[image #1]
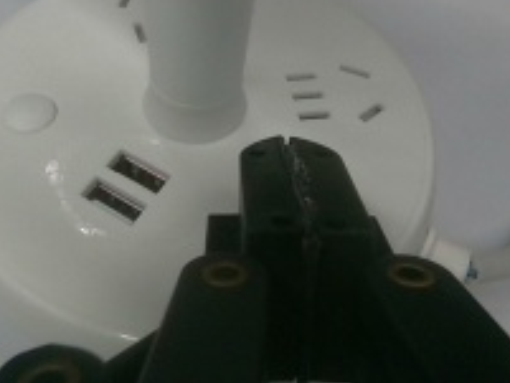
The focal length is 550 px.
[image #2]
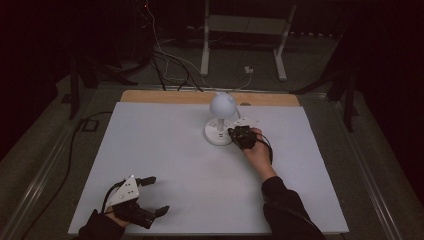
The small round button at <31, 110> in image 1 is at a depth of 12 centimeters.
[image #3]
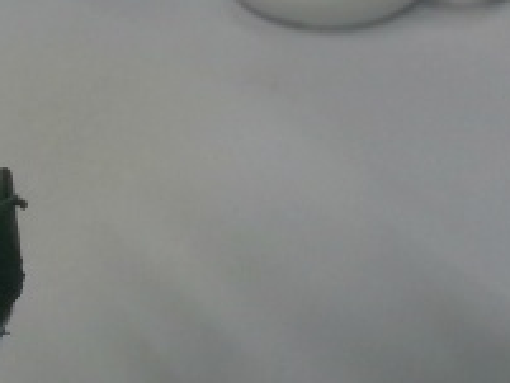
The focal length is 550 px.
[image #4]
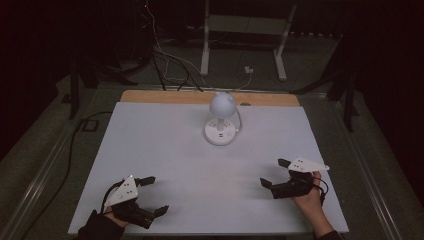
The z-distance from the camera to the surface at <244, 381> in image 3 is 17 centimeters.
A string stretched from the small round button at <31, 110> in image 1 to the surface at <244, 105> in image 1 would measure 5 centimeters.
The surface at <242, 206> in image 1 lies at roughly 9 centimeters from the camera.
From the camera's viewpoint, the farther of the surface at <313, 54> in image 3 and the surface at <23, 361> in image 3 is the surface at <313, 54> in image 3.
